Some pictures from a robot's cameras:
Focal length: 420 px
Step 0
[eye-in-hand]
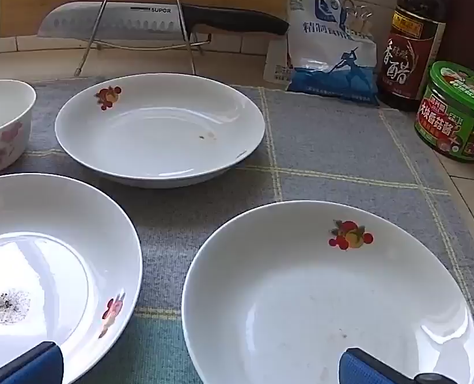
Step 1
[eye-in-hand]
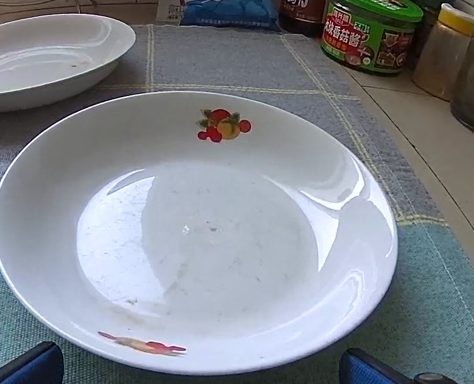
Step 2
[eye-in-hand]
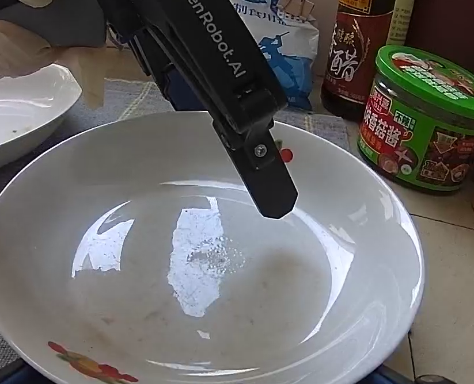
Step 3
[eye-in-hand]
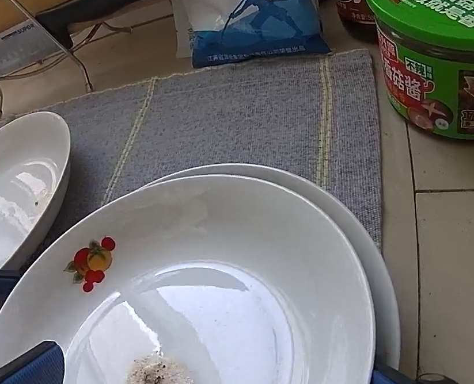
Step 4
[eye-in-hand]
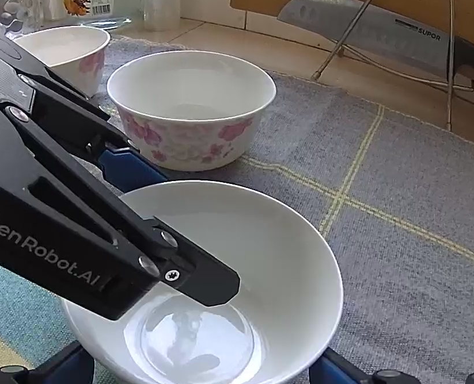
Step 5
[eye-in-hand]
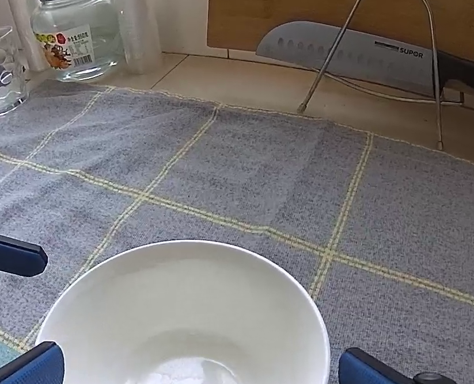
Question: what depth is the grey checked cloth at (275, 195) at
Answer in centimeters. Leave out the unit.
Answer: 32.7

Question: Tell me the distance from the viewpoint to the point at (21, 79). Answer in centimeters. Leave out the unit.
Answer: 46.7

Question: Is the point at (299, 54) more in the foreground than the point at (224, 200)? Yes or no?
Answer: No

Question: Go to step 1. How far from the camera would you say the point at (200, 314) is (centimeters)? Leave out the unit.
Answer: 16.1

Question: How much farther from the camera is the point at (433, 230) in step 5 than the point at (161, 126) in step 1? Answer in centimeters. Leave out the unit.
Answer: 5.7

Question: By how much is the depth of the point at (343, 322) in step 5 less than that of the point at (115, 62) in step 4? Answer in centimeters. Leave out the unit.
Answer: 16.4

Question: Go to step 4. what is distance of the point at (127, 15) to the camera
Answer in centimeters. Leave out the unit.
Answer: 49.3

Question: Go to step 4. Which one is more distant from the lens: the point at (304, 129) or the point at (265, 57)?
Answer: point at (265, 57)

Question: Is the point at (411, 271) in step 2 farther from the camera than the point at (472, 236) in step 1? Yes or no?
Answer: No

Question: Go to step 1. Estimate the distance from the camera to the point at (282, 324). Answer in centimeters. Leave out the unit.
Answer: 15.7

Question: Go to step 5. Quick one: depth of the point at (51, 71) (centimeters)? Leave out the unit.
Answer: 53.7

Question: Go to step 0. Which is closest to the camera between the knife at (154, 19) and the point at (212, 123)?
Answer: point at (212, 123)

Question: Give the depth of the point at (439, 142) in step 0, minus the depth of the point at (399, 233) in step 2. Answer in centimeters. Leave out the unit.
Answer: 28.3

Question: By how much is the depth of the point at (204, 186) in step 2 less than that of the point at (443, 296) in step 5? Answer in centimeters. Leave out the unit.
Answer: 4.0

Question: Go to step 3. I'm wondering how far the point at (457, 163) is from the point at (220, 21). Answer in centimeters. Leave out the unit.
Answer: 18.7

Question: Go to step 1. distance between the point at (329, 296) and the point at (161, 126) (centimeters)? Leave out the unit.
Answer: 13.4

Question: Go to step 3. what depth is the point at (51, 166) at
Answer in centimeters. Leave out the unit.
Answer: 31.1

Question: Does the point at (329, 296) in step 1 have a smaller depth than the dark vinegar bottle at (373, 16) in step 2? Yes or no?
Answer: Yes

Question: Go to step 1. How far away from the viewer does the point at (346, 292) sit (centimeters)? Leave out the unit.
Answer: 16.1

